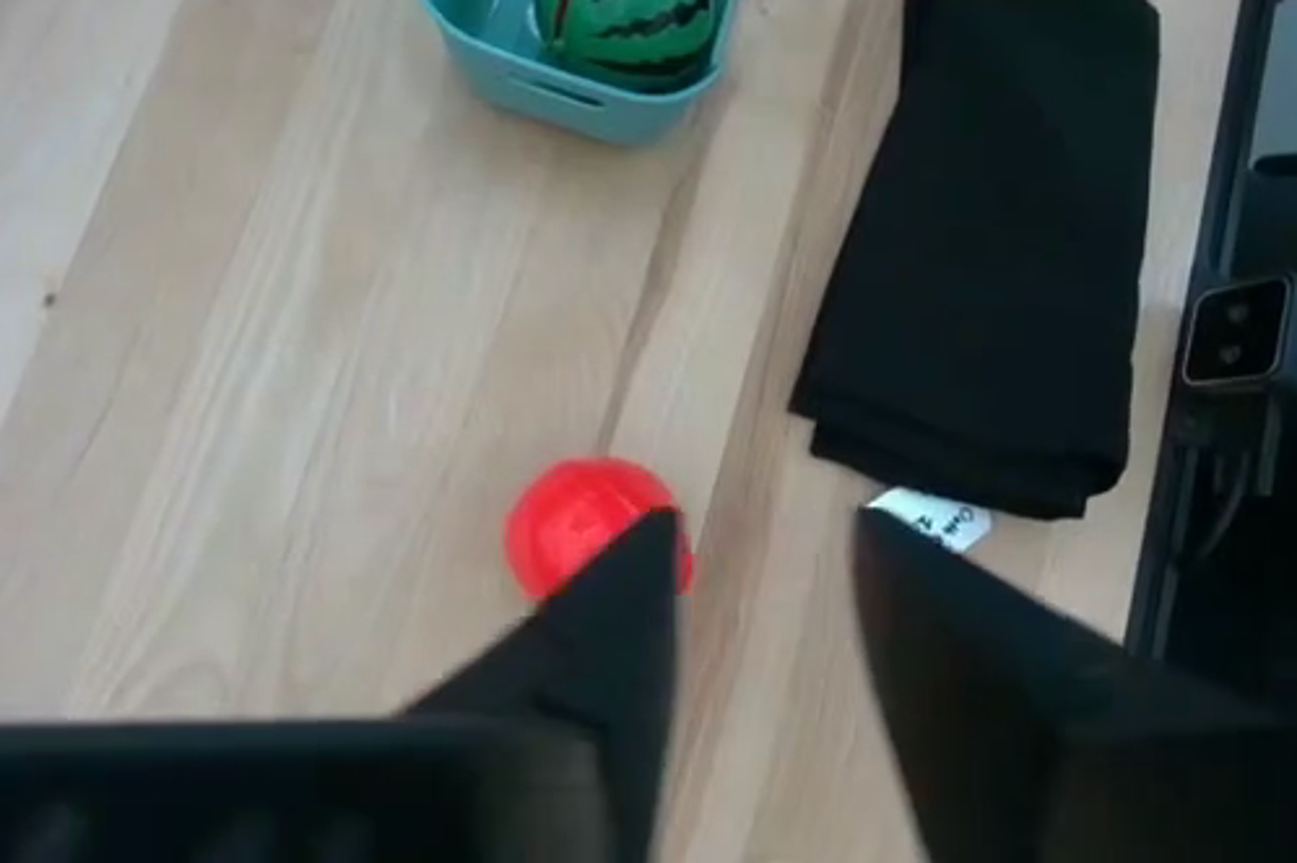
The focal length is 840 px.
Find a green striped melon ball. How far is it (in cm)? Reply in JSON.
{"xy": [627, 3], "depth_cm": 27.4}
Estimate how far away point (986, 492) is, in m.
0.329
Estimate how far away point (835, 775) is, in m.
0.319
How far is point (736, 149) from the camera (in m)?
0.338
